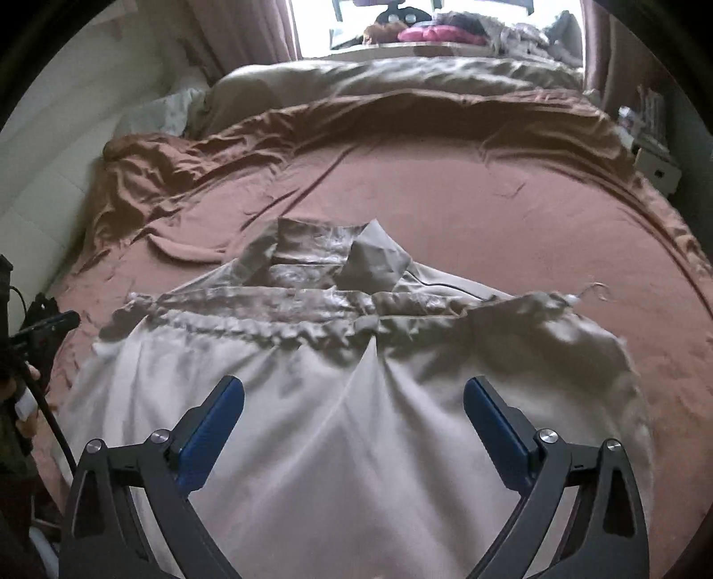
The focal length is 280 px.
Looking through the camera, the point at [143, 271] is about 42.7 cm away.
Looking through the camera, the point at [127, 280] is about 41.7 cm away.
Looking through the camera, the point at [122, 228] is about 52.2 cm away.
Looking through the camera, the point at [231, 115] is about 72.6 cm away.
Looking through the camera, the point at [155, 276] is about 41.3 cm away.
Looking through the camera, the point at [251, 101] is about 71.3 cm away.
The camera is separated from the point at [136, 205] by 52.8 cm.
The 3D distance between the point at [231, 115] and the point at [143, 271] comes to 65.7 cm.
